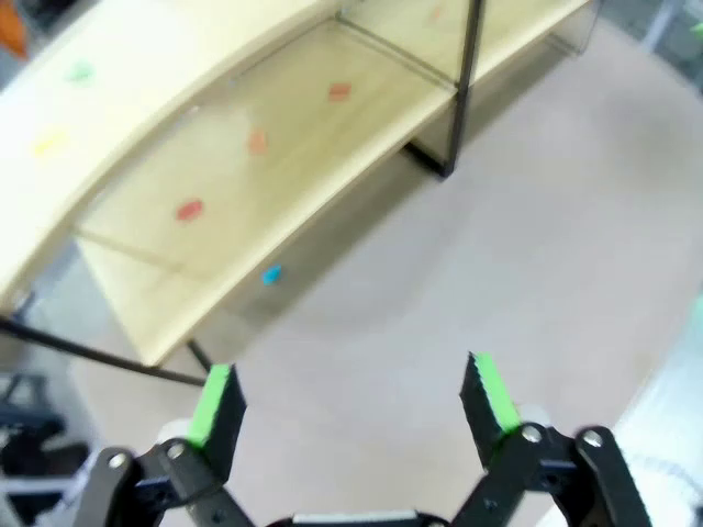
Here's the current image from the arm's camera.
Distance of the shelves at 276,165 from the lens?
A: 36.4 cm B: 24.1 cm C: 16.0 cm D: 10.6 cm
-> A
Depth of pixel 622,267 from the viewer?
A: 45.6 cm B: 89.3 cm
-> A
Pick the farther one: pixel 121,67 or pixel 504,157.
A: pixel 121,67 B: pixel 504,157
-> B
